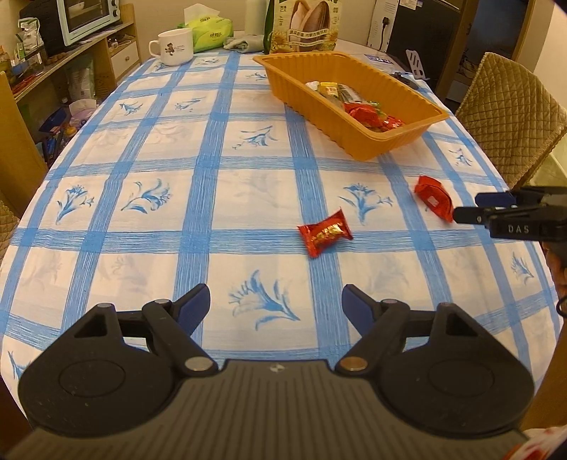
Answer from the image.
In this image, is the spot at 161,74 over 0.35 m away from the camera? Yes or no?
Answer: Yes
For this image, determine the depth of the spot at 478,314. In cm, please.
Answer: It's about 20.9 cm away.
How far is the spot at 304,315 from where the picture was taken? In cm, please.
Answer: Maybe 20.8 cm.
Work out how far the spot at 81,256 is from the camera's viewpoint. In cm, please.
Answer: The camera is 21.9 cm from the spot at 81,256.
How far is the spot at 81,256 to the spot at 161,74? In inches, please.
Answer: Looks like 18.3 in.
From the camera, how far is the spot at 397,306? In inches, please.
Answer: Its depth is about 3.5 in.
